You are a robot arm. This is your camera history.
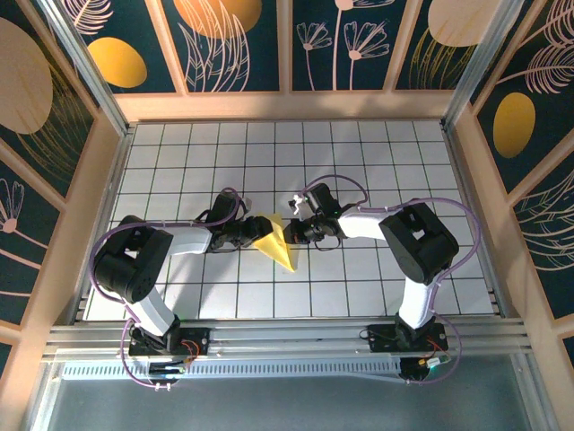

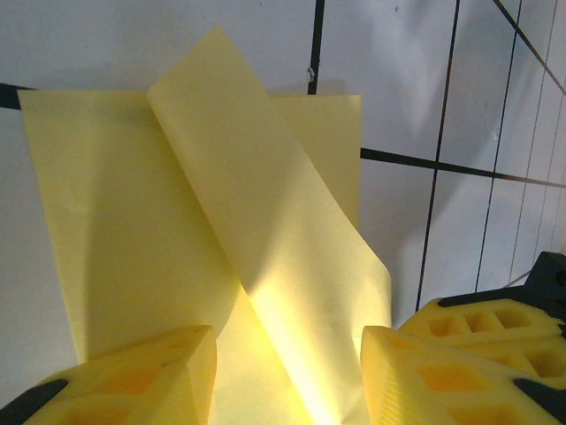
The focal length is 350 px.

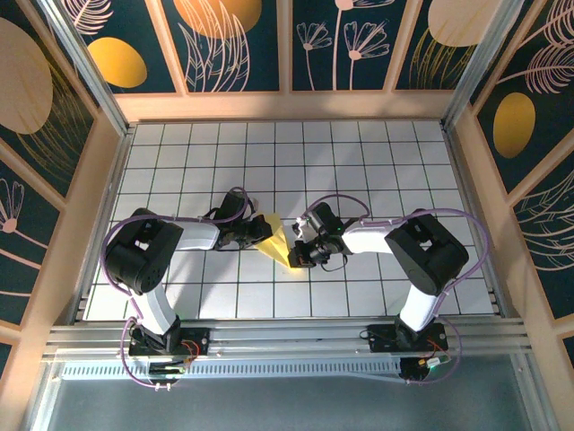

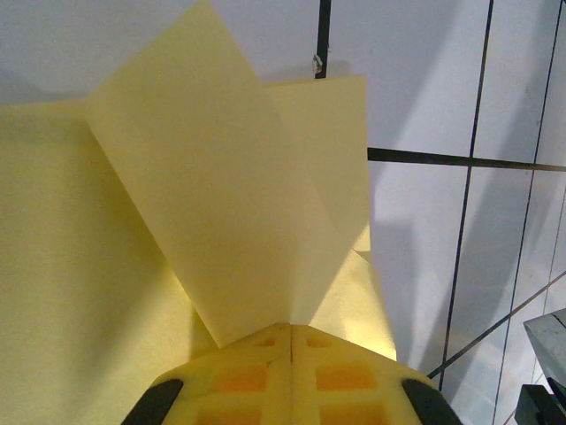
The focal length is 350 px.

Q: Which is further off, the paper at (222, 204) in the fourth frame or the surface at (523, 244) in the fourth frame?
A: the surface at (523, 244) in the fourth frame
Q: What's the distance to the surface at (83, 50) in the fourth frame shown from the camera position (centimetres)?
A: roughly 6 cm
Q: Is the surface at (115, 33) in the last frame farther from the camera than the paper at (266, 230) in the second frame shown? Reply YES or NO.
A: NO
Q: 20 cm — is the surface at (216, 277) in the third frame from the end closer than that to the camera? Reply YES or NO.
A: YES
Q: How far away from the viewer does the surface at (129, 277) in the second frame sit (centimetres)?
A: roughly 8 cm
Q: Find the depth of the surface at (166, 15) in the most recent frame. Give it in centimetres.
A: roughly 6 cm
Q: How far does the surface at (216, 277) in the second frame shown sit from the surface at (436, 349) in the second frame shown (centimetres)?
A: roughly 6 cm
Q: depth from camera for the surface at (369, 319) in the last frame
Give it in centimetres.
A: roughly 11 cm
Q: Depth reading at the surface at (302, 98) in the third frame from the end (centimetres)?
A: roughly 11 cm
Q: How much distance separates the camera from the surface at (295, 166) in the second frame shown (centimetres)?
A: roughly 10 cm
